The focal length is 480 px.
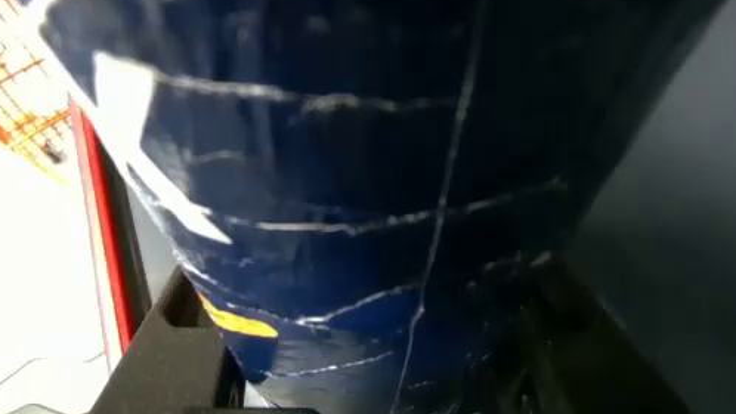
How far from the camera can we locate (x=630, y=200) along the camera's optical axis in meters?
0.197

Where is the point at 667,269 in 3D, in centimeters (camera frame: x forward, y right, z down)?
(18.2, 10.7, 2.2)

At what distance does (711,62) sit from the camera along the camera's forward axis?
0.751 ft

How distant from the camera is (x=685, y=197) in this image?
0.644ft

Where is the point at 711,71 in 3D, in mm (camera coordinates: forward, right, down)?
(227, 153, -61)

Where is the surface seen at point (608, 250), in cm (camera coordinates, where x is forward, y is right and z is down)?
(18.7, 8.9, 1.6)

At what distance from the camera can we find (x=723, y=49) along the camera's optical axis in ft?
0.760

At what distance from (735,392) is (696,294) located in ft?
0.104

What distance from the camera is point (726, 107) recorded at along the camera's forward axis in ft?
0.710

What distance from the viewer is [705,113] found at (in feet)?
0.709

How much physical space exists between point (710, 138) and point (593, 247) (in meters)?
0.074

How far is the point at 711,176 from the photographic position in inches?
7.89

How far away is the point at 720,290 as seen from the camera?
17.8 cm

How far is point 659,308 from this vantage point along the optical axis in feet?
0.573

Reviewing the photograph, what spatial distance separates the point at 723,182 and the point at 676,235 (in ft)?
0.109
